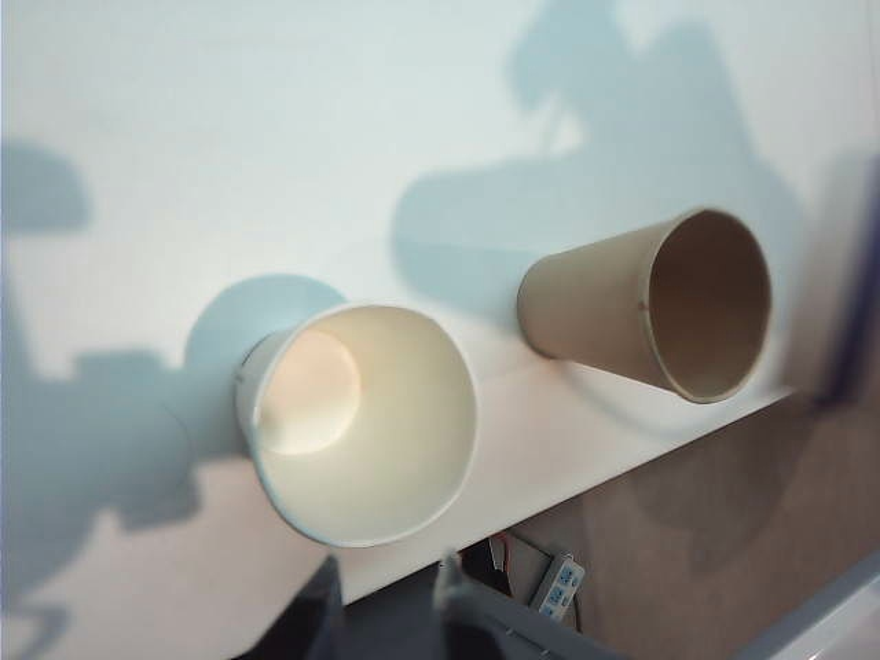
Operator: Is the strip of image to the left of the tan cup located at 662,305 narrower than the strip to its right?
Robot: No.
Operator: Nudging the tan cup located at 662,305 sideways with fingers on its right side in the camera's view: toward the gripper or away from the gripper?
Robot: Toward the gripper.
